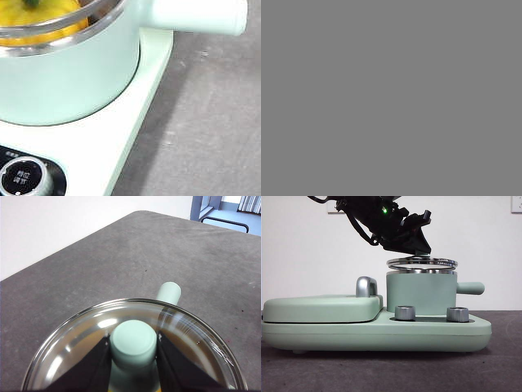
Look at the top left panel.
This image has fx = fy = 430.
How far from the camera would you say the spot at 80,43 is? 289 mm.
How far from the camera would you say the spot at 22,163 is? 304 mm.
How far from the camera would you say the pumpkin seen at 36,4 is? 351 mm.
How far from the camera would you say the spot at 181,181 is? 370 mm.
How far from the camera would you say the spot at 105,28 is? 296 mm.
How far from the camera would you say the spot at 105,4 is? 304 mm.
